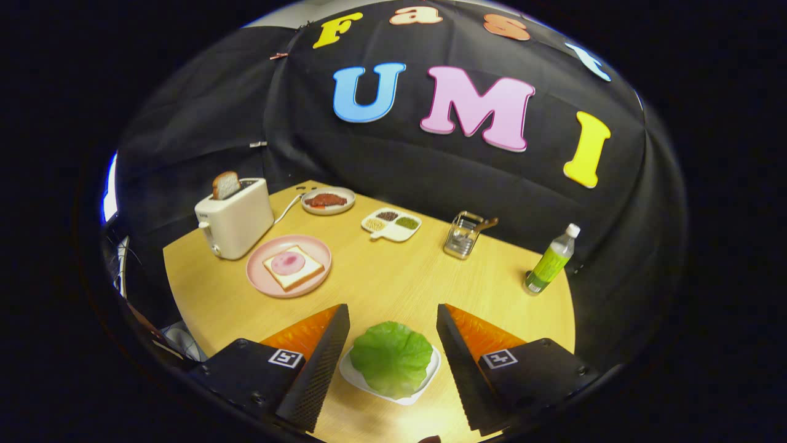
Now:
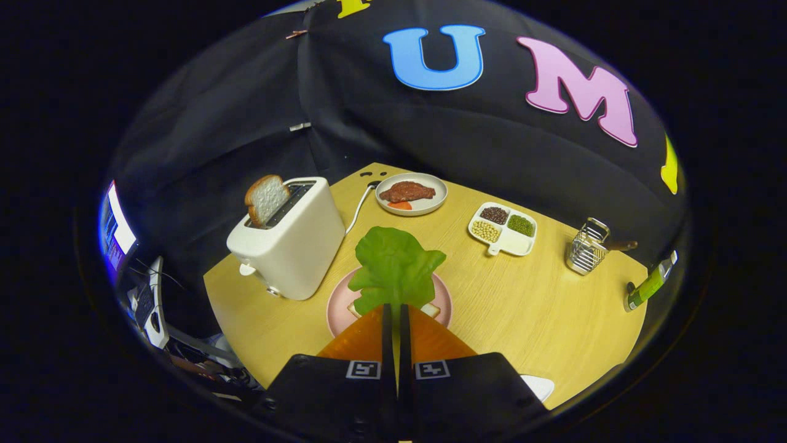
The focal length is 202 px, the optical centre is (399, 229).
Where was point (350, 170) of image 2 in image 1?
[290, 185]
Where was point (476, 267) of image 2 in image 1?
[360, 247]
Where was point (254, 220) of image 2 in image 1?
[216, 196]
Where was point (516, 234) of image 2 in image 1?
[400, 228]
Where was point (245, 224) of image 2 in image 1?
[209, 198]
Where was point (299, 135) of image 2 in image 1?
[256, 152]
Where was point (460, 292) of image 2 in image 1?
[343, 261]
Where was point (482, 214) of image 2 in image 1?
[377, 215]
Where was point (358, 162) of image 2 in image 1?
[298, 179]
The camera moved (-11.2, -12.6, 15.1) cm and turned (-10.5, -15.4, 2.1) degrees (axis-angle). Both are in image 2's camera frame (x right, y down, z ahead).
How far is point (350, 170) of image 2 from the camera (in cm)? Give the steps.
Same point in image 1: (290, 185)
Lens distortion: too large to triangulate
Estimated depth ≈ 95.0 cm
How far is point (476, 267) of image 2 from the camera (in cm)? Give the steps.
Same point in image 1: (360, 247)
Lens distortion: too large to triangulate
Estimated depth ≈ 36.8 cm
